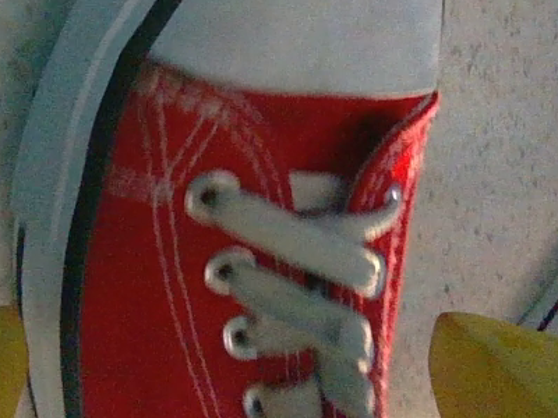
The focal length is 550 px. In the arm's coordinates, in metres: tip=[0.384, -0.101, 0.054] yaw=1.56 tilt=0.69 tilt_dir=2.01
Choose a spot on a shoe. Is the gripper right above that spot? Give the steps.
Shoe: at (216, 169)
Going straight down, the gripper lands at: (194, 316)
Error right in the picture ≈ 0.004 m
Error up in the picture ≈ 0.028 m
Picture right, in the arm's axes = (cos(yaw), sin(yaw)) = (cos(1.56), sin(1.56)) = (0.011, 1.000)
Picture up, in the arm's axes = (-sin(yaw), cos(yaw)) = (-1.000, 0.011)
Move = error right × picture right + error up × picture up = 0.004 × (0.011, 1.000) + 0.028 × (-1.000, 0.011) = (-0.028, 0.004) m
Target = tip + move = (0.384, -0.101) + (-0.028, 0.004) = (0.356, -0.097) m
Distance to move = √((-0.028)² + 0.004²) = 0.028 m
Lined up (within 0.02 m)? 0.028 ≥ 0.02, so no
